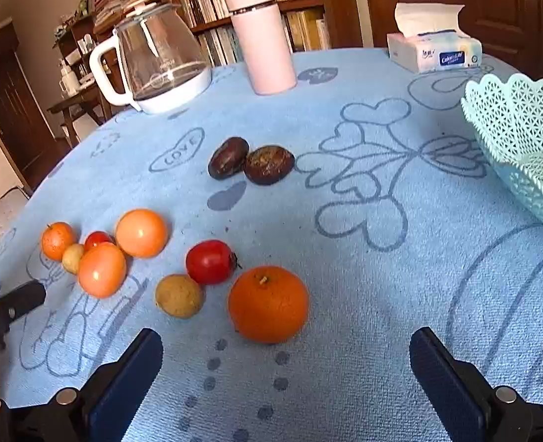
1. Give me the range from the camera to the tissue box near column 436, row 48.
330 millimeters
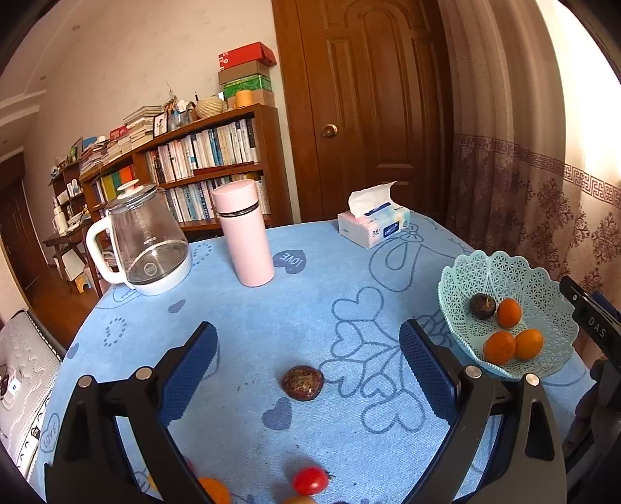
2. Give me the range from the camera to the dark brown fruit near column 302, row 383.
206 millimeters
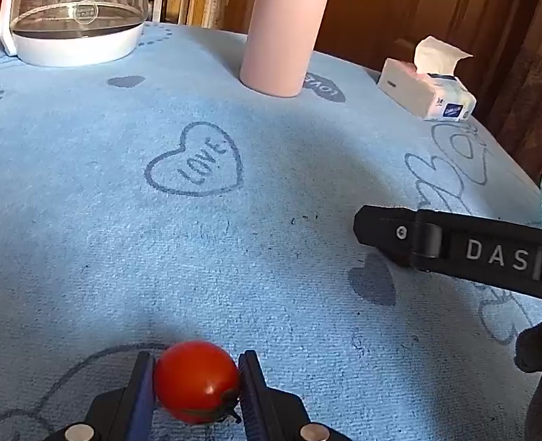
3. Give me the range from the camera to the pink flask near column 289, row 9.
295 millimeters
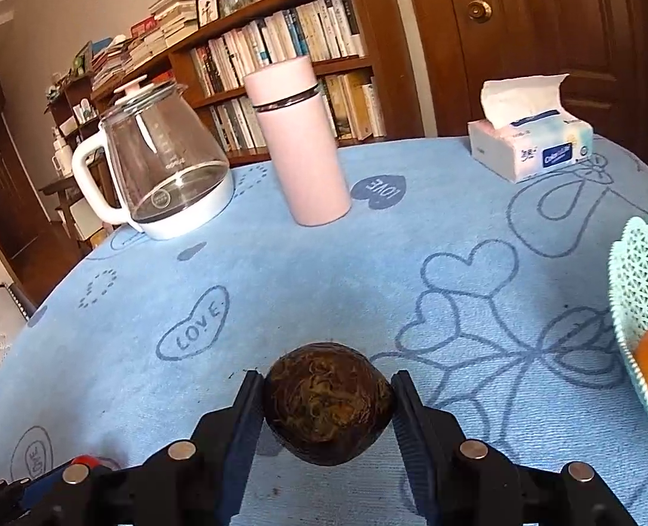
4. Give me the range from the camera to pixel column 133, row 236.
470 millimeters
